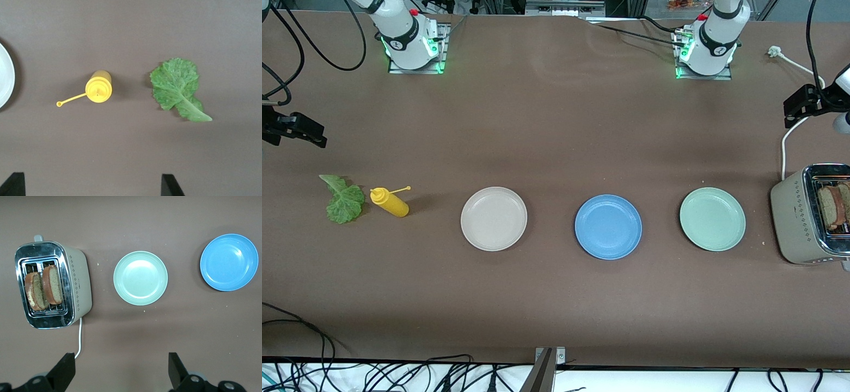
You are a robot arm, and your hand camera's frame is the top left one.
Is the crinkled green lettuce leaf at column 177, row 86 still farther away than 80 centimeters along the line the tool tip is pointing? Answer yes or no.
No
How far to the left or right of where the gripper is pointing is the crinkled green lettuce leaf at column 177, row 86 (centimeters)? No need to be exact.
Something like 17 centimeters right.
